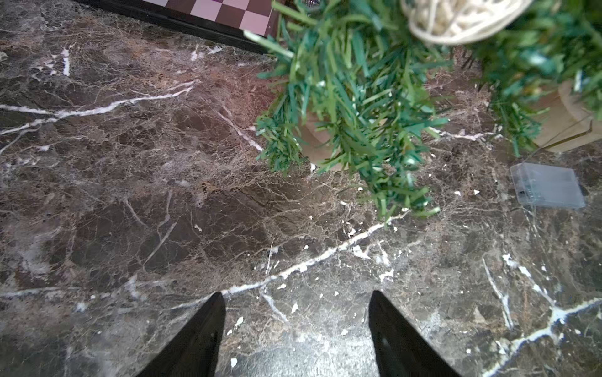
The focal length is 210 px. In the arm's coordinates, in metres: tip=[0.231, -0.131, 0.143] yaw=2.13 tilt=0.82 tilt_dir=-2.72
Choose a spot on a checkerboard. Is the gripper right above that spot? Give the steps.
Checkerboard: at (245, 14)
Going straight down, the gripper lands at: (276, 280)
Offset right in the picture ≈ -0.053 m
Offset up in the picture ≈ 0.306 m
Picture right, in the arm's axes = (cos(yaw), sin(yaw)) = (cos(2.13), sin(2.13)) = (-0.531, 0.848)
Picture up, in the arm's axes = (-sin(yaw), cos(yaw)) = (-0.848, -0.531)
Move = offset right * picture right + offset up * picture up = -0.053 * (-0.531, 0.848) + 0.306 * (-0.848, -0.531) = (-0.231, -0.207) m
Target = tip + move = (0.231, -0.131) + (-0.231, -0.207) = (0.000, -0.338) m
Distance to move = sqrt((-0.231)^2 + (-0.207)^2) = 0.310 m
Lined up (within 0.02 m)? 0.310 >= 0.02, so no
